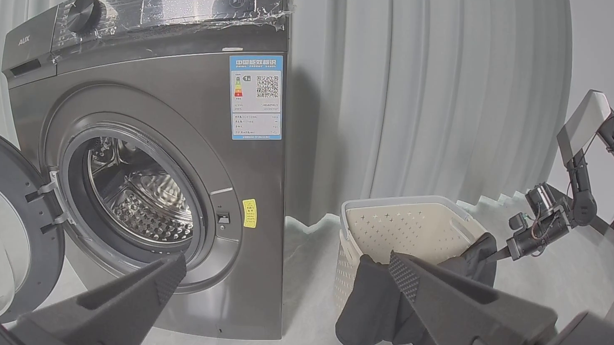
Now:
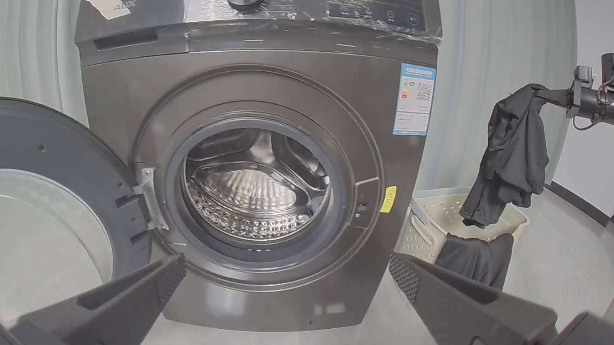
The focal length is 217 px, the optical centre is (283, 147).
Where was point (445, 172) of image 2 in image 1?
[412, 178]
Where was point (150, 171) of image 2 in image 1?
[55, 173]
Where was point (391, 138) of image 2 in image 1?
[231, 144]
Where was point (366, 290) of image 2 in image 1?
[267, 307]
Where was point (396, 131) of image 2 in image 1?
[236, 135]
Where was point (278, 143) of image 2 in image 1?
hidden
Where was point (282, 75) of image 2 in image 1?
[117, 86]
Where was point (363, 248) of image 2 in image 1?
[242, 263]
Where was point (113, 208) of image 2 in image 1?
[24, 202]
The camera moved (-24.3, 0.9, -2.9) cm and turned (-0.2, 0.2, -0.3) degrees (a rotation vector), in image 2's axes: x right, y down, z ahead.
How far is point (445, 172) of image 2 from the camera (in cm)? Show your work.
Match in image 1: (412, 178)
Lens distortion: too large to triangulate
Depth by eye ≈ 98.8 cm
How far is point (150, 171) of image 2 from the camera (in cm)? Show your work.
Match in image 1: (55, 173)
Lens distortion: too large to triangulate
Depth by eye ≈ 34.7 cm
